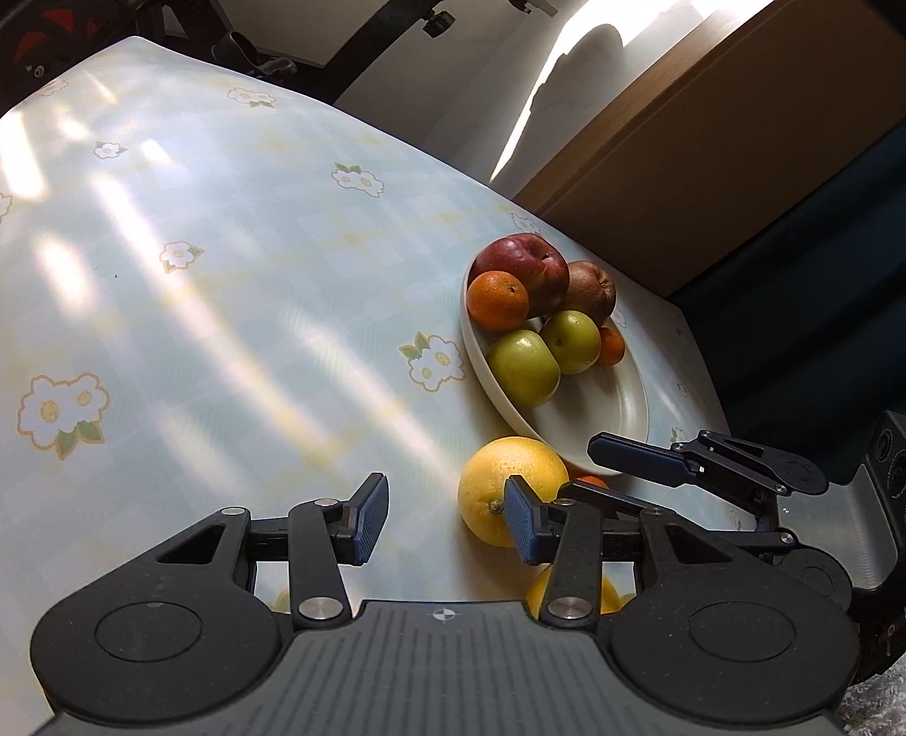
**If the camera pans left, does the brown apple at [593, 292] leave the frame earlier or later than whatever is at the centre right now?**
earlier

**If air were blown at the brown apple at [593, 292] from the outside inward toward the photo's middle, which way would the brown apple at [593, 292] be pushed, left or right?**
left

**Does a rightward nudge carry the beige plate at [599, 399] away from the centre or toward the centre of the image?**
away from the centre

